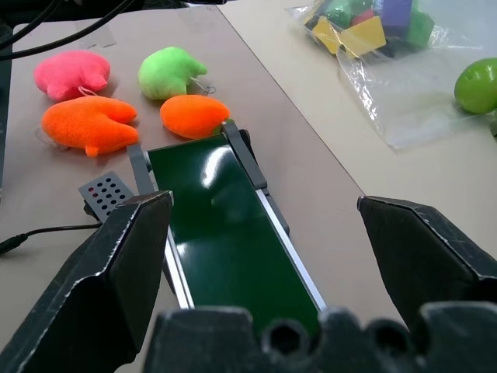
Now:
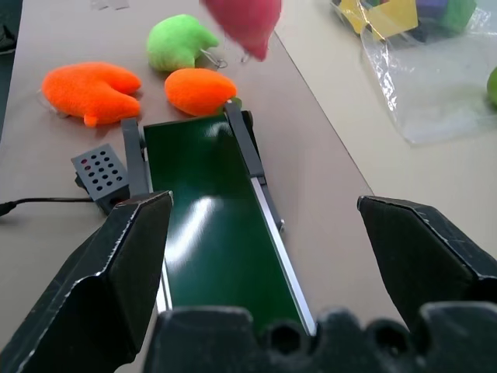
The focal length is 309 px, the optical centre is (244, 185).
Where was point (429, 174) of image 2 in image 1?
[415, 174]
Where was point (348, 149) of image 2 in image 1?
[338, 158]
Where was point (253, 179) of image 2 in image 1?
[258, 191]
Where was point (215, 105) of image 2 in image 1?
[211, 127]
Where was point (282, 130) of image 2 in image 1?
[275, 145]
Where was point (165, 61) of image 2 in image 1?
[158, 90]
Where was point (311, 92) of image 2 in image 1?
[297, 109]
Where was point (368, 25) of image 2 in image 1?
[342, 46]
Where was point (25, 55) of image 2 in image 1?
[20, 95]
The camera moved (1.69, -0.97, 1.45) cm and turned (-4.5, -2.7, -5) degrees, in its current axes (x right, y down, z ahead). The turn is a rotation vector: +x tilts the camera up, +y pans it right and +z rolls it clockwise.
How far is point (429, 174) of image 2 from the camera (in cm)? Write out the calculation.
Match in image 1: (415, 174)
Lens distortion: small
With the camera's turn undone = (415, 174) rotated by (4.5, 2.7, 5) degrees = (437, 165)
Shift in y = 165 - 174 = -9 px, too small to triangulate
Depth: about 33.9 cm
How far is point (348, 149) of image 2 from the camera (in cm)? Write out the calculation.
Match in image 1: (338, 158)
Lens distortion: small
With the camera's turn undone = (338, 158) rotated by (4.5, 2.7, 5) degrees = (358, 142)
Shift in x = 358 - 348 = 10 px
Pixels from centre = 358 - 244 = 114 px
Depth = (focal length * move right - pixels from centre * move ahead) / shift = (309 * 1.69 - 114 * 1.45) / 10 = (522.21 - 165.3) / 10 = 356.91 / 10 = 35.7 cm
